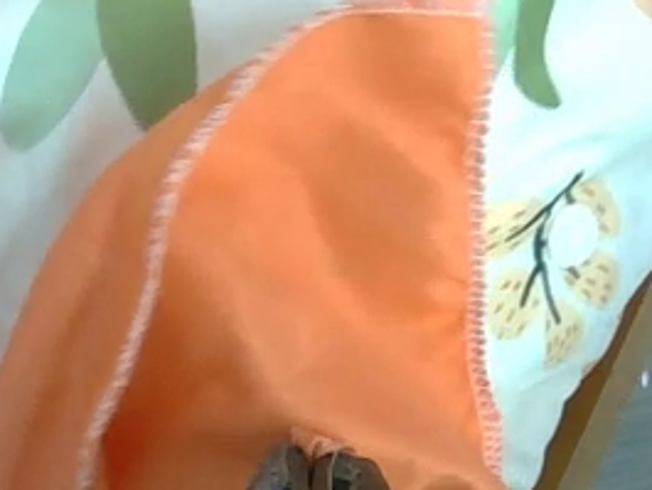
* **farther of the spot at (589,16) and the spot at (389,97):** the spot at (589,16)
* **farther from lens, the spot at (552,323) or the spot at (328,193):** the spot at (552,323)
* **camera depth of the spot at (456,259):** 16.1 cm
